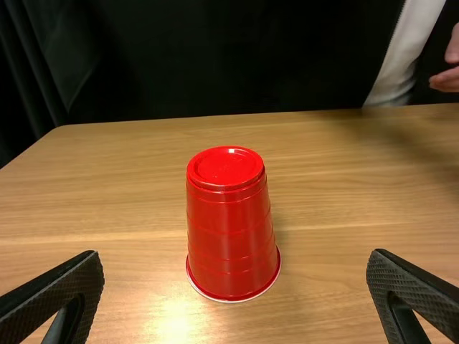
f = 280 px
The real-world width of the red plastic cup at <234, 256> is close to 7.2 centimetres.
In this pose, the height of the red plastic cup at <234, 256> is 11.2 centimetres.
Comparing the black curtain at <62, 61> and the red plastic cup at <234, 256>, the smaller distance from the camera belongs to the red plastic cup.
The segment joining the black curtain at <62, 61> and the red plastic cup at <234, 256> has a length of 62.7 centimetres.
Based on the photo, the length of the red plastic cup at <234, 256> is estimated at 13.7 centimetres.
